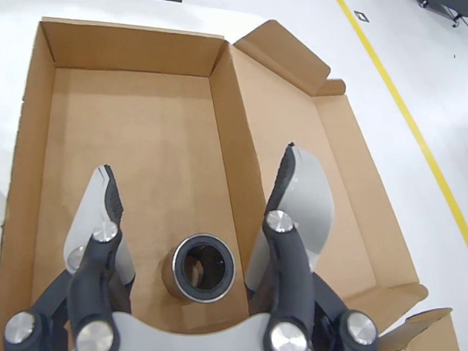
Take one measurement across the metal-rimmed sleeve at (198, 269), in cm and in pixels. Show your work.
Real size ≈ 5.0 cm
Endpoints: (189, 299), (210, 234)
Size in the image = √((210 - 189)² + (299 - 234)²) = 68 px
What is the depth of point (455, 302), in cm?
108.4
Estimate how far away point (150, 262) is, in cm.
25.5
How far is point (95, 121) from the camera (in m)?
0.301
